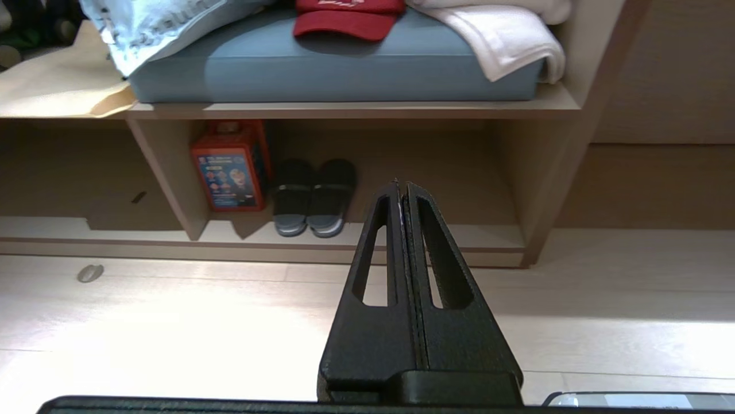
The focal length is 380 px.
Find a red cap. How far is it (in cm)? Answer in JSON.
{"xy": [363, 19], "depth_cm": 61.7}
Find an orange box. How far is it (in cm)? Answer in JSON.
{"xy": [228, 153], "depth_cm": 86.1}
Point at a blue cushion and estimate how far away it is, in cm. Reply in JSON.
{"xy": [246, 65], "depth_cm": 62.4}
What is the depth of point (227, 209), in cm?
96.8
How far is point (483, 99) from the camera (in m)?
0.639
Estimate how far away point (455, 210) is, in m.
0.961
